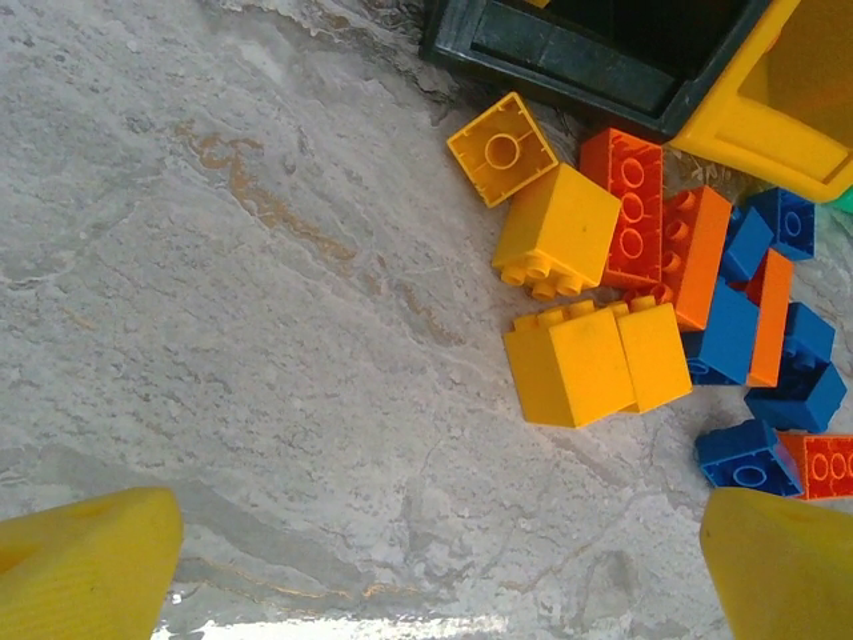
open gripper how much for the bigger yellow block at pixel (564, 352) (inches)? Approx. 1.7 inches
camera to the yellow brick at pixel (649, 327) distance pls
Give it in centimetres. Approx. 20.8 centimetres
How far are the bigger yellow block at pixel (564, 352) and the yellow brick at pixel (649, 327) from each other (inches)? Approx. 1.7 inches
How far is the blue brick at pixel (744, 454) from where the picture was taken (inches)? Approx. 9.2 inches
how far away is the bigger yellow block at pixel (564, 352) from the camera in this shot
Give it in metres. Approx. 0.189 metres
